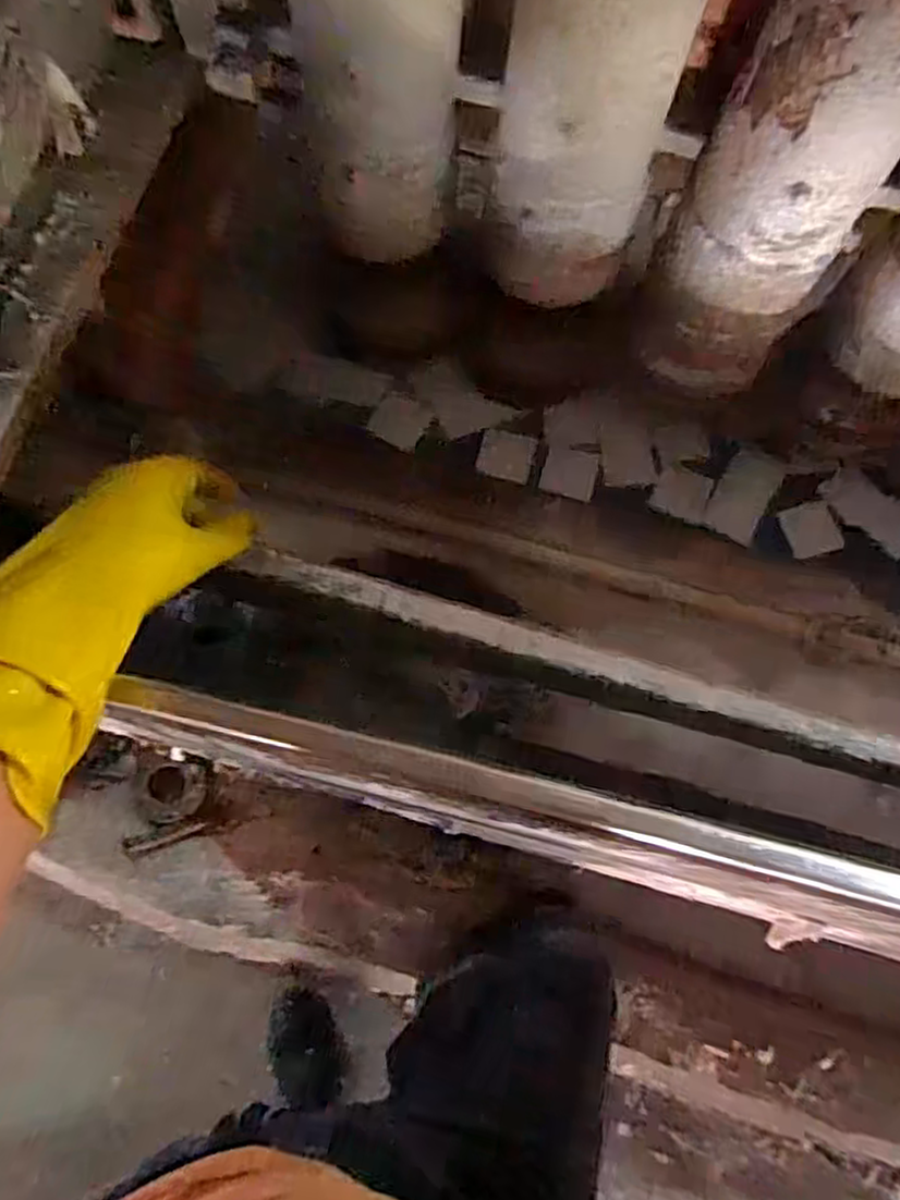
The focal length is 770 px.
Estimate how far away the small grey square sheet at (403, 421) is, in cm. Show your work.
Endpoints: (376, 407), (424, 435)
True size ~ 5.0 cm
Size in pixels = sqrt((424 - 376)**2 + (435 - 407)**2) = 56 px
Distance from the camera = focal length * true size / size in pixels = 770 * 5.0 / 56 = 68.8 cm
